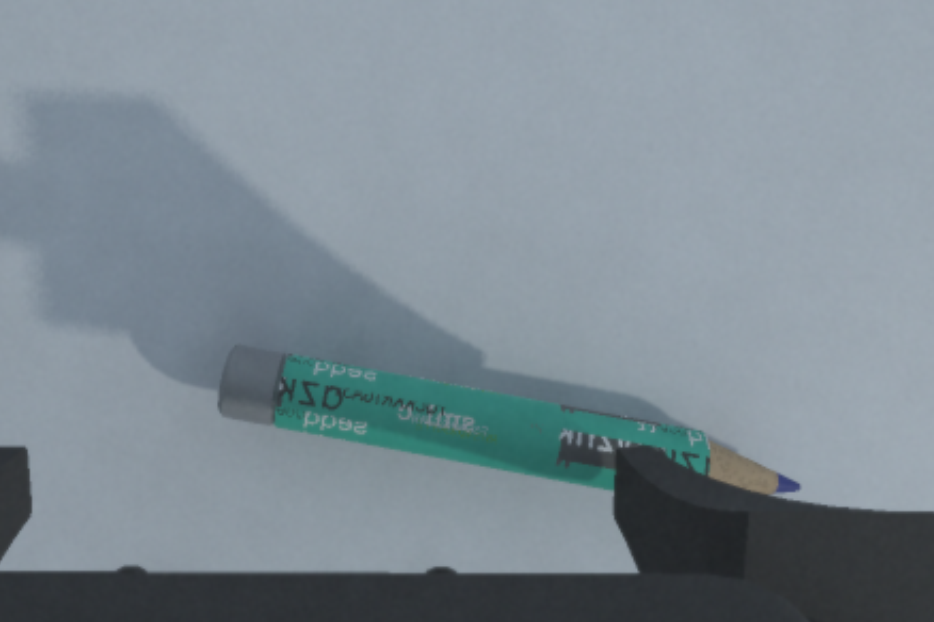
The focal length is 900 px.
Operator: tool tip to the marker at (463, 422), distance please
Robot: The straight-line distance between the gripper tips and the marker at (463, 422) is 2.8 cm.
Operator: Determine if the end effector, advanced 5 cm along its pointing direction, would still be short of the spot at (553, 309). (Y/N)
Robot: N
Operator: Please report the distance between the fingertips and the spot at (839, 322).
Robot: The distance from the fingertips to the spot at (839, 322) is 10.2 cm.
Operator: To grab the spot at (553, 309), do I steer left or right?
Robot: With the gripper as reference, the spot at (553, 309) sits to the right.
